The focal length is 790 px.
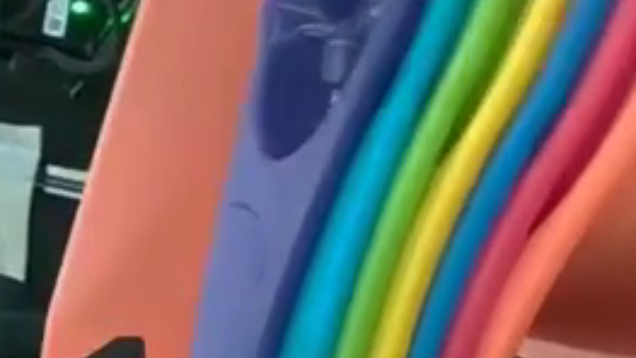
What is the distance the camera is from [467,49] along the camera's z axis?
8.9cm

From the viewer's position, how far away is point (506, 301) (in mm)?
88

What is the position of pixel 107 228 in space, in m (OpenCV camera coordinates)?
(-0.051, 0.012, 0.186)

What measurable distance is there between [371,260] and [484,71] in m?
0.024

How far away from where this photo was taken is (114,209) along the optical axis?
0.609 feet

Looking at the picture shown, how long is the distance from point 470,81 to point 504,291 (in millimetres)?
23

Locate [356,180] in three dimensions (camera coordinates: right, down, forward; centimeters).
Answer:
(0.4, 0.0, 9.1)

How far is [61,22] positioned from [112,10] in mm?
37

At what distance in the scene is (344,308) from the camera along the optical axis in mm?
91

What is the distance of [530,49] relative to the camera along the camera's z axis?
0.287 ft

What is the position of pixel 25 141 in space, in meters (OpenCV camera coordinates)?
(-1.061, -0.137, 2.761)

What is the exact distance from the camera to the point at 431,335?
0.292 feet

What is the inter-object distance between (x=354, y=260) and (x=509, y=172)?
19 mm

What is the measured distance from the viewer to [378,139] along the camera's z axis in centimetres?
9.1

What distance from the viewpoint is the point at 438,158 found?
0.295ft

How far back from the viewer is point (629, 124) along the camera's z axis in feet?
0.282

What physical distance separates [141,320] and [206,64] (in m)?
0.065
